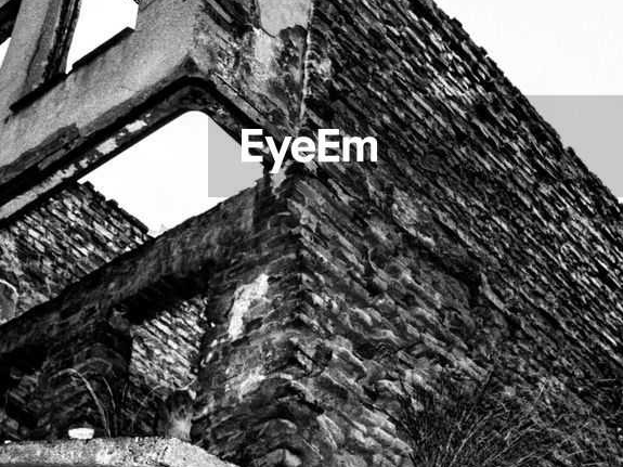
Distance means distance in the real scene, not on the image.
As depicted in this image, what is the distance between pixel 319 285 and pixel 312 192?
0.53 metres

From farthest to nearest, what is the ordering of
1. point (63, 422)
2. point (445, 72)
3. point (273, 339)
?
point (445, 72) → point (63, 422) → point (273, 339)

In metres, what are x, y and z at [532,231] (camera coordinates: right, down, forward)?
(1.59, -0.01, 7.29)

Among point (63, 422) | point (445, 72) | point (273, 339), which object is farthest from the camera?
point (445, 72)

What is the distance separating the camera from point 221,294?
5.00 m

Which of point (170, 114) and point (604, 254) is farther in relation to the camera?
point (604, 254)

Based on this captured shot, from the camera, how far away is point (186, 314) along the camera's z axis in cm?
998

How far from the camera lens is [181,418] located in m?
7.36

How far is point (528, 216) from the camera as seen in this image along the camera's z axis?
7.34 meters

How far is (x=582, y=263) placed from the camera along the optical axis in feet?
25.8

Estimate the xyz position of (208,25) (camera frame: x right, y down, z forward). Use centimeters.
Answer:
(-51, -103, 508)

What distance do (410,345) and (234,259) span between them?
1029 millimetres

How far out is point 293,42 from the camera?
18.6 ft

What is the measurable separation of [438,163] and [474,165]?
517 millimetres

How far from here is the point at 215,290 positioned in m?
5.04

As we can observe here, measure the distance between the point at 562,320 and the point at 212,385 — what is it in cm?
323

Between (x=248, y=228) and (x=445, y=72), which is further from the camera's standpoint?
(x=445, y=72)

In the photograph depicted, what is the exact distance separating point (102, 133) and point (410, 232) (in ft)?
5.87

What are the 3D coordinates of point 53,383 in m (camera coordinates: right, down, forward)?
(-1.36, 0.78, 5.69)

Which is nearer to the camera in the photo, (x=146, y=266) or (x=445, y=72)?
(x=146, y=266)

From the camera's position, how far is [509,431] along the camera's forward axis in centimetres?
534

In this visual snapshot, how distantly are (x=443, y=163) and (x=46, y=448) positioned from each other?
390cm

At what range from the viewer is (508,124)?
25.6 ft
